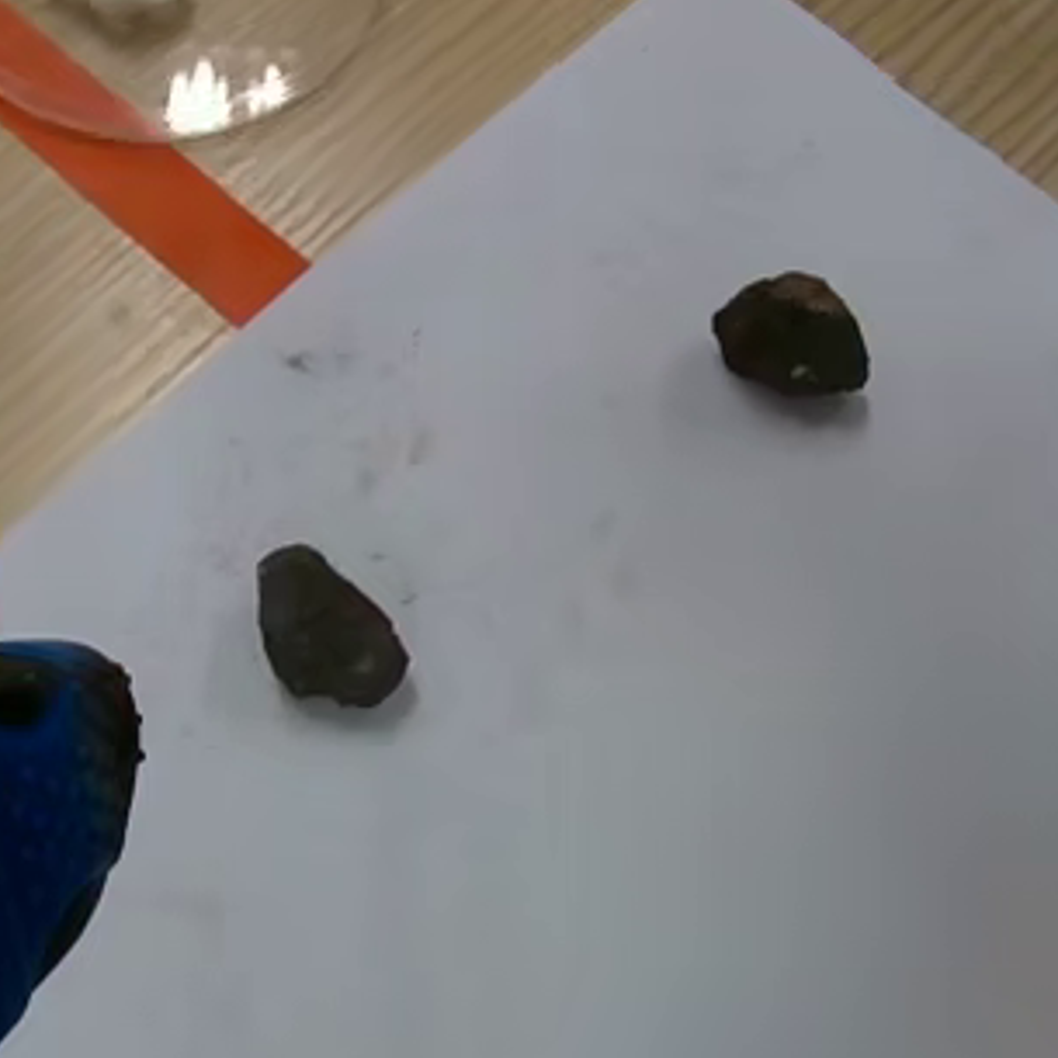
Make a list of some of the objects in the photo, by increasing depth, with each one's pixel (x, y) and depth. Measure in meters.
1. dark rock: [320, 636]; 0.219 m
2. dark rock: [789, 334]; 0.243 m

